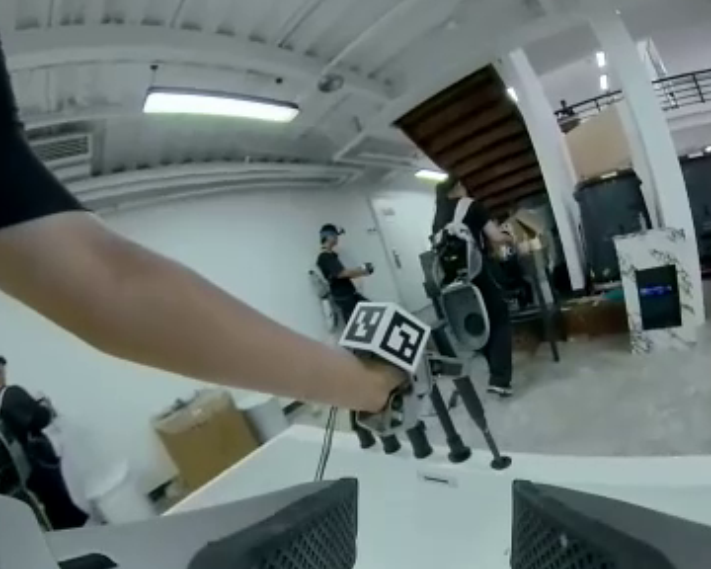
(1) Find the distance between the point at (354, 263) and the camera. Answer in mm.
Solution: 4397 mm.
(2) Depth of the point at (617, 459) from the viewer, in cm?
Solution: 32.5 cm.
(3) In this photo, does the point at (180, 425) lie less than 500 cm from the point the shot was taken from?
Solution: Yes.
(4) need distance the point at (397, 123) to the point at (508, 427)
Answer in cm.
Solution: 338.1 cm.
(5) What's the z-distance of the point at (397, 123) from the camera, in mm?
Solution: 3396 mm.
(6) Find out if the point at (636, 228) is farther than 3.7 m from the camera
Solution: No.
